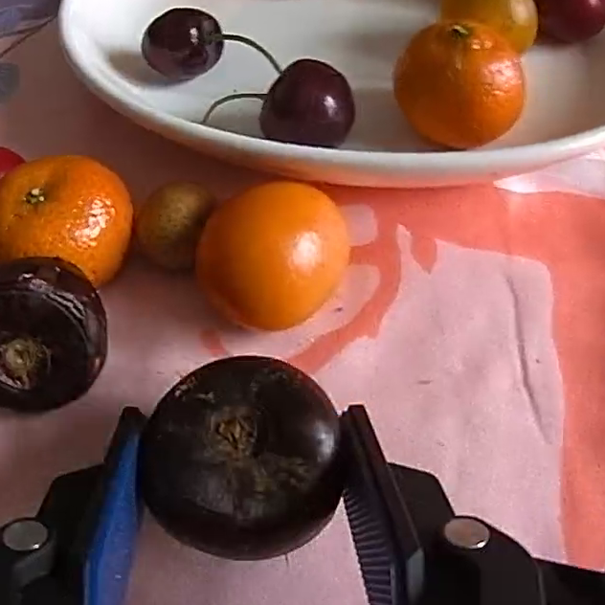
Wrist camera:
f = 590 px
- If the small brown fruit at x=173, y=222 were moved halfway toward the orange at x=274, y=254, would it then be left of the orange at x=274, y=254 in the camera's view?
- Yes
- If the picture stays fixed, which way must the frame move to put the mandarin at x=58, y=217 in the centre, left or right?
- Left
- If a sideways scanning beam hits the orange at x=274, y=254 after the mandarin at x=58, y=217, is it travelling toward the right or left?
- Right
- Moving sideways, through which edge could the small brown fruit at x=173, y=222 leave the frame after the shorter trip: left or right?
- Left
